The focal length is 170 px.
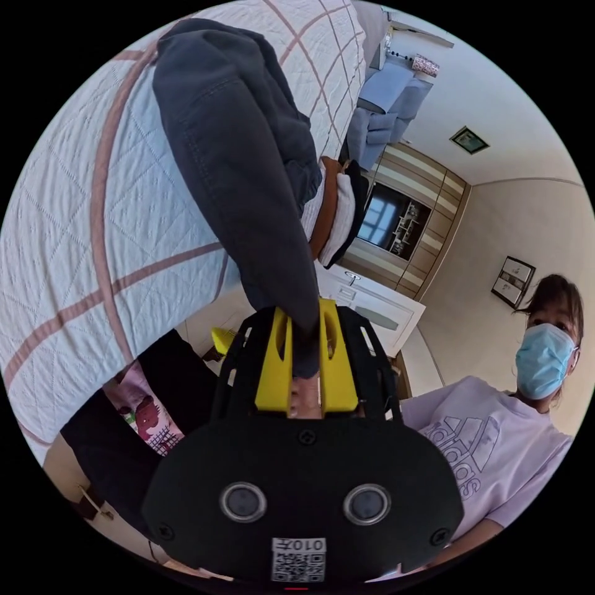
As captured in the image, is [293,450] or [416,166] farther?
[416,166]

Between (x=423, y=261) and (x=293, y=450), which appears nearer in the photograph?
(x=293, y=450)

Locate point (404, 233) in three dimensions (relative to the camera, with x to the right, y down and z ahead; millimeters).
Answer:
(2089, -1422, 2974)

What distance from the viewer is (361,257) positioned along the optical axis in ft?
10.641

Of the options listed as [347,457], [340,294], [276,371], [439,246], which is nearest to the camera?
[347,457]

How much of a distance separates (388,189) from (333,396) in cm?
365.8

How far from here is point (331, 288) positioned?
1.959 metres

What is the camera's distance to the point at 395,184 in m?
2.446

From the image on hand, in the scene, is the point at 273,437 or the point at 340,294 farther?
the point at 340,294

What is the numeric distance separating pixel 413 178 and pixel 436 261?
1.666 meters

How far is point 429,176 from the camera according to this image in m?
2.166

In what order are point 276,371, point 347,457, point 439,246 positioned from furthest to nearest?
point 439,246 > point 276,371 > point 347,457

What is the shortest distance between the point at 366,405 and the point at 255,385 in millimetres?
47

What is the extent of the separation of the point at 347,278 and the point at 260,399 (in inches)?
76.34

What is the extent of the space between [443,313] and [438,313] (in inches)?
5.38

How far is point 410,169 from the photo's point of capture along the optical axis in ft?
7.265

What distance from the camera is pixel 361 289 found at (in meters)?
1.910

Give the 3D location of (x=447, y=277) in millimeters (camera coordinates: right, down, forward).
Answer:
(2696, -478, 2490)

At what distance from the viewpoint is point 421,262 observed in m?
2.944

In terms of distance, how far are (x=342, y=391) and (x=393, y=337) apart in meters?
2.436

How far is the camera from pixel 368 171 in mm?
2267

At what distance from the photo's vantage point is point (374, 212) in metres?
2.860

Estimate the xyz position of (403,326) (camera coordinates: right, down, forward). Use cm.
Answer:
(132.2, 28.6, 200.9)
